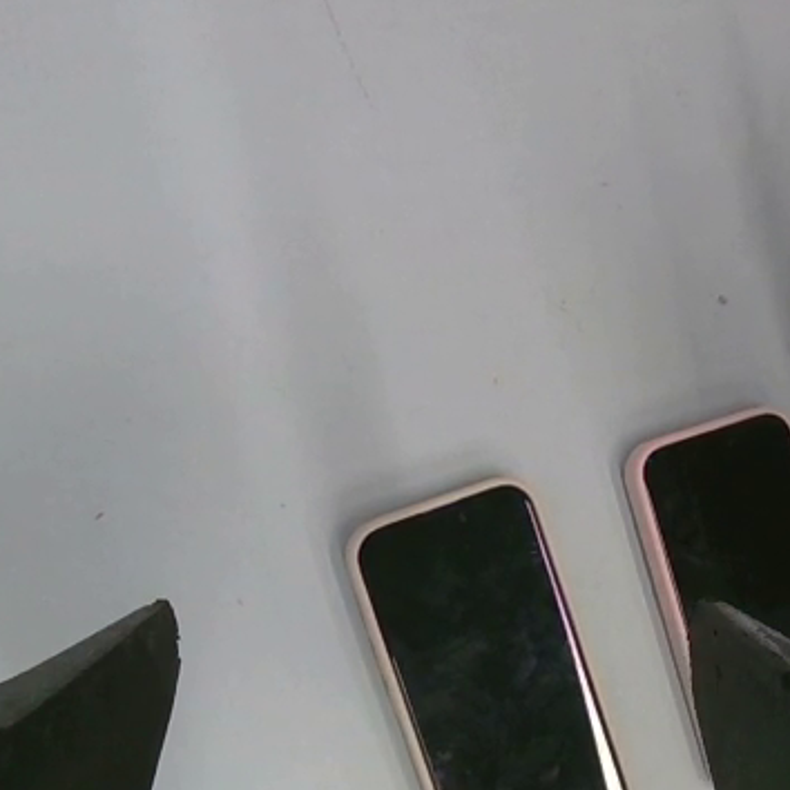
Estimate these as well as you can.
the phone near x=480, y=657 distance along gripper axis - 3.2 inches
the phone near x=480, y=657 L-R distance from jaws - 0.7 inches right
